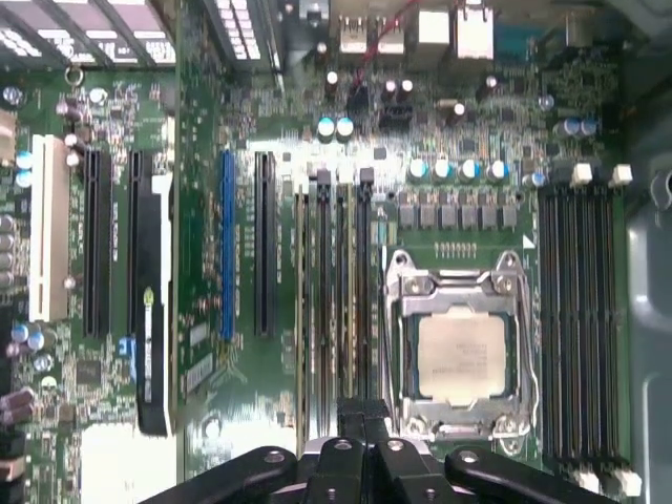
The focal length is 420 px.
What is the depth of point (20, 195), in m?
0.201
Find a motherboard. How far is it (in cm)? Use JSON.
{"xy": [236, 254], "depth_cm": 20.7}
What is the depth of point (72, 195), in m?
0.204
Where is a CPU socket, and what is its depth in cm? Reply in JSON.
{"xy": [458, 377], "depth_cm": 20.2}
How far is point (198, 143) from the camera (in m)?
0.157
